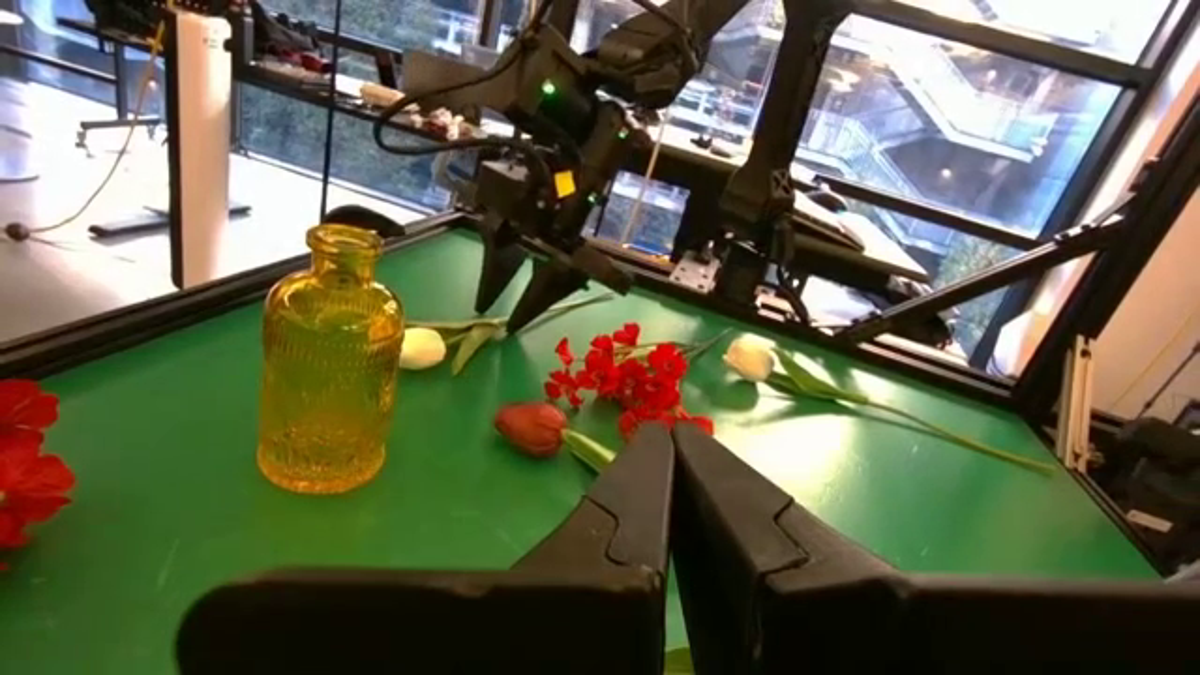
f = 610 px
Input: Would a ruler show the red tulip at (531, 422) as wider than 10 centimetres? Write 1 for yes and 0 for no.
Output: 0
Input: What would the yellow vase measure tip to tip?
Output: Approximately 13.5 centimetres.
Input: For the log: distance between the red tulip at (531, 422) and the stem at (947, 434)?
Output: Roughly 45.5 centimetres.
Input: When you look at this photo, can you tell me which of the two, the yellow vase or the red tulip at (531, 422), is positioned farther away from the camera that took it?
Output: The red tulip is farther.
